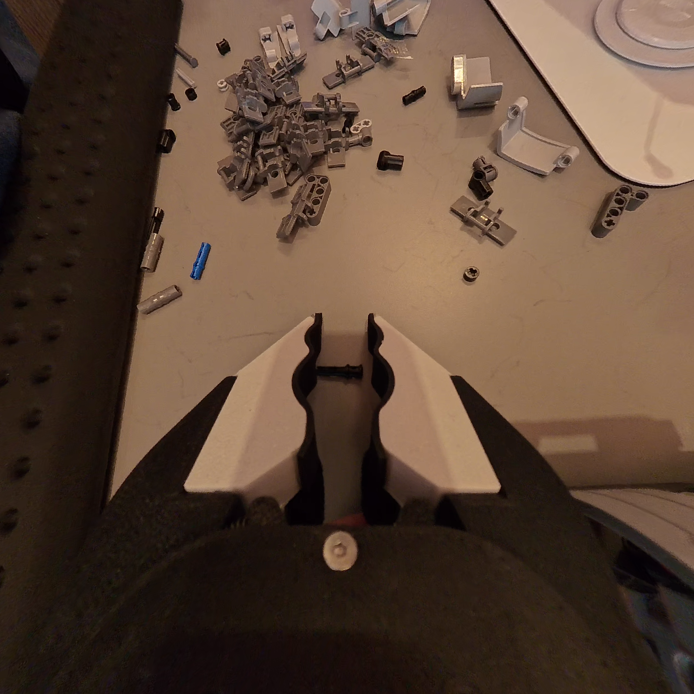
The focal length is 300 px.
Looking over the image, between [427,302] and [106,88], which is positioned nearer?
[427,302]

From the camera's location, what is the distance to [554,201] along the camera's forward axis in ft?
0.57

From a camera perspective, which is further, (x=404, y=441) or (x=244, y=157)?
(x=244, y=157)

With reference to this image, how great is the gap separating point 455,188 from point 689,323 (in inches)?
5.39

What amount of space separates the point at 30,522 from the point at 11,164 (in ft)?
0.73

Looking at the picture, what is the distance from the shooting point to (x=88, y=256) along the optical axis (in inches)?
6.57

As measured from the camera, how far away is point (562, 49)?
0.20m

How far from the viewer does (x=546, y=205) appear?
17.2 cm

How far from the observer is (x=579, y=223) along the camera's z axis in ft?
0.55

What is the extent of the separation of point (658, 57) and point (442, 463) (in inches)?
11.48

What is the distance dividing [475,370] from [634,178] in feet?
0.47

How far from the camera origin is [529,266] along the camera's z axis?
0.16 m

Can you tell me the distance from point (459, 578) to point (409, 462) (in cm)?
2.4

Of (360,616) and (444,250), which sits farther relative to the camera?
(444,250)

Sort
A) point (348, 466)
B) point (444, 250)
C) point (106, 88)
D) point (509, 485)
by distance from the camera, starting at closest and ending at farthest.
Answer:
point (509, 485)
point (348, 466)
point (444, 250)
point (106, 88)

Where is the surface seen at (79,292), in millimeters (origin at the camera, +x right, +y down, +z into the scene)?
(-146, -30, 160)

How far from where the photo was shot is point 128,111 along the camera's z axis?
20.0cm

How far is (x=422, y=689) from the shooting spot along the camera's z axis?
0.04 metres

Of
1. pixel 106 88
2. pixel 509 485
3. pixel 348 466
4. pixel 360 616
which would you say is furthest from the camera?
pixel 106 88

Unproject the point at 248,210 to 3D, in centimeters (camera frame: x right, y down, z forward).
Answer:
(-6.4, -8.9, 19.2)

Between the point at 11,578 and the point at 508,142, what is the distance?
0.33m

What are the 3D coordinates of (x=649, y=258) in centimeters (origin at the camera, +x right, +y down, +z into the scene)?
(15.9, -4.6, 15.7)

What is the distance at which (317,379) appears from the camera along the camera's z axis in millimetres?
157
